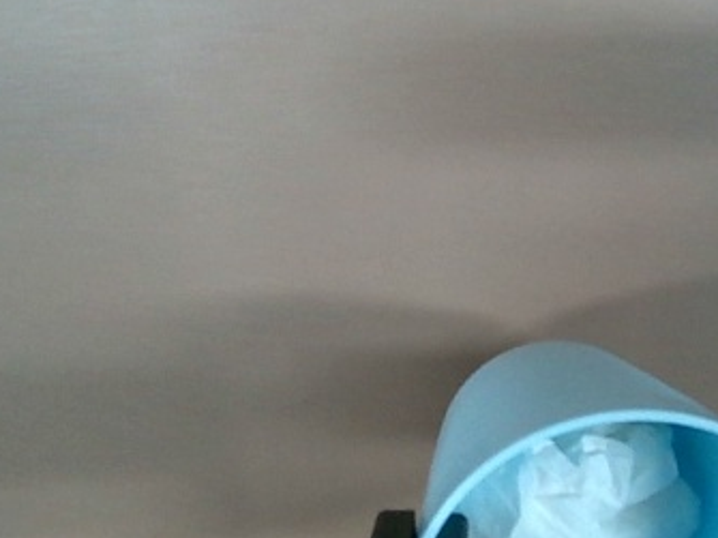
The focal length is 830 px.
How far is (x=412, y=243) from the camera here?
0.782 feet

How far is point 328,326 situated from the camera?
0.247 m

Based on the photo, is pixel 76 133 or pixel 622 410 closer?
pixel 622 410

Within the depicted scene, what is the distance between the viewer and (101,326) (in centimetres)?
25.1

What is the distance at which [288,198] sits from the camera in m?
0.237

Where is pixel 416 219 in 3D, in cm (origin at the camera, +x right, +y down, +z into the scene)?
(1.7, -1.4, 23.6)

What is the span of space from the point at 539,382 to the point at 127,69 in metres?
0.136

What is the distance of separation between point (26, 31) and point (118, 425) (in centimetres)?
11.4

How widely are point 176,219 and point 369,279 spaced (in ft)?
0.185

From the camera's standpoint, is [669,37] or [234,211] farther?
[234,211]

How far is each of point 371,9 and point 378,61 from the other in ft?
0.044

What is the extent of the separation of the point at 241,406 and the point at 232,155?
0.246 feet

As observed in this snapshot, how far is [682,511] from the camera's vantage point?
0.182 m

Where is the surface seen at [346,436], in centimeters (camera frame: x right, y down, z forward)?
(-0.3, 5.1, 25.6)

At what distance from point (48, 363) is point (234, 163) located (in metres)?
0.082

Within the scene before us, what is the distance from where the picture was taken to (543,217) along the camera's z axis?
0.234 m

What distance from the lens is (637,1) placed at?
21.6 centimetres

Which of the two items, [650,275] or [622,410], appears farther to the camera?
[650,275]

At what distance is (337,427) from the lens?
0.255 meters

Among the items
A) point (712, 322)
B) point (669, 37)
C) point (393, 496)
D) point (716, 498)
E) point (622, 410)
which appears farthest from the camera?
point (393, 496)

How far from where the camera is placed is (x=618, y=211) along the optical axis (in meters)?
0.232

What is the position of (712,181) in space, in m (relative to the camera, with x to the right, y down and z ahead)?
(0.101, -0.025, 0.227)

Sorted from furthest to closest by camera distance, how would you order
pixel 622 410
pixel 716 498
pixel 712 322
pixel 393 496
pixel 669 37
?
pixel 393 496
pixel 712 322
pixel 669 37
pixel 716 498
pixel 622 410
